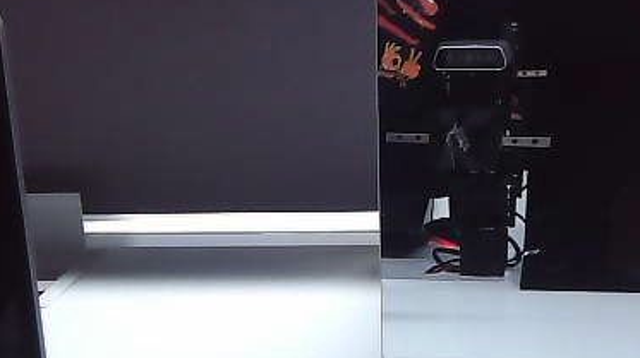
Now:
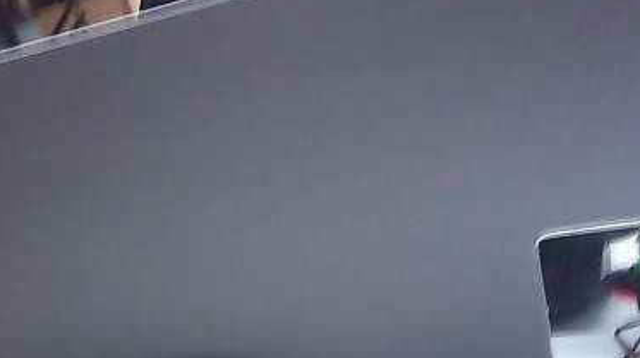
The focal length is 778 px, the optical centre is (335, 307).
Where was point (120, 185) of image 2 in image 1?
out of view
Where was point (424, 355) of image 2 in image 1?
[265, 182]
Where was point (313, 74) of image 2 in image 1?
out of view
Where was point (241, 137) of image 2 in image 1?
out of view
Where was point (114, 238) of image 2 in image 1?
out of view
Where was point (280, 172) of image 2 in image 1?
out of view
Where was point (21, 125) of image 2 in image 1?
out of view
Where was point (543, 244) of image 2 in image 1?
out of view
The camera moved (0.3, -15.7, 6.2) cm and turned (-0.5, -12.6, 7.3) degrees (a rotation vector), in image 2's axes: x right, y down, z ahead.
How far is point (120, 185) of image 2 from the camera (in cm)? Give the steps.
In image 1: out of view, so can't triangulate
Estimated depth: about 62.5 cm
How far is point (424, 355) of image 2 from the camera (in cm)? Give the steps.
In image 1: (265, 182)
Lens distortion: small
Without the rotation = (265, 182) rotated by (0.5, 12.6, -7.3) degrees = (421, 174)
Parallax in y = 174 - 355 = -181 px
Pixels from centre = 174 - 307 = -133 px
Depth = (focal length * move down - pixels from centre * move ahead) / parallax = (778 * (-15.7) - (-133) * 6.2) / (-181) = (-12214.6 - (-824.6)) / (-181) = -11390 / (-181) = 62.9 cm
